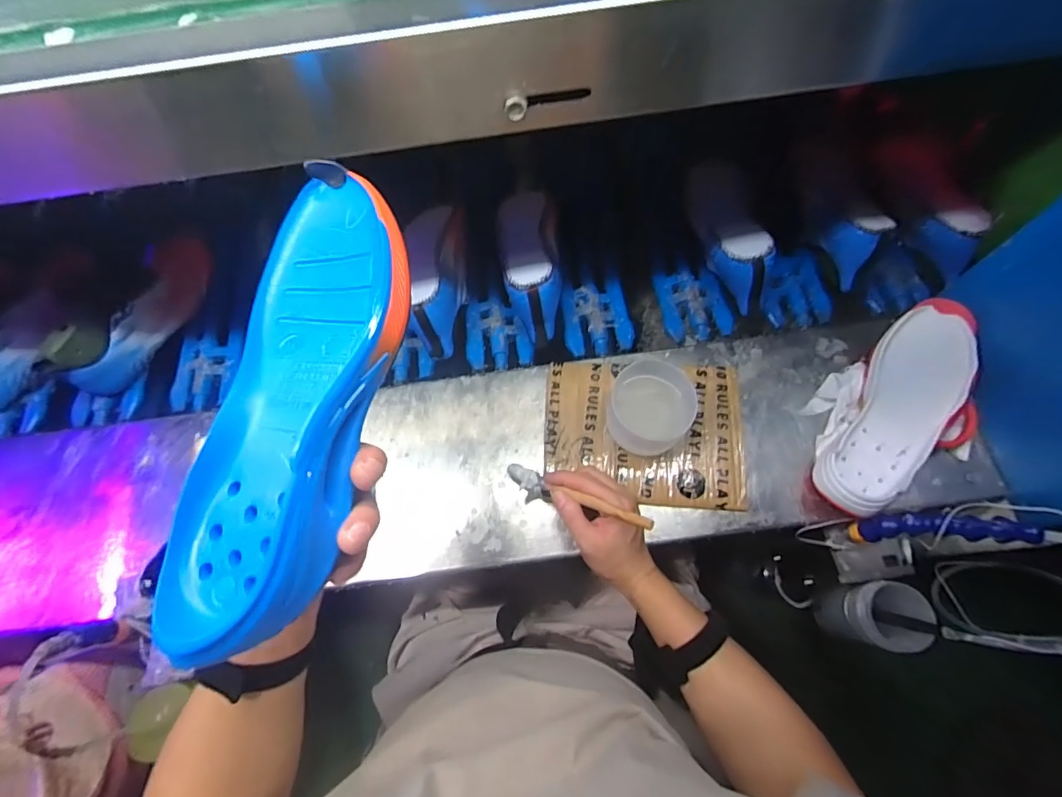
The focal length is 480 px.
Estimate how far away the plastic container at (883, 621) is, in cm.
59.4
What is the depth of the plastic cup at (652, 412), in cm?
55.0
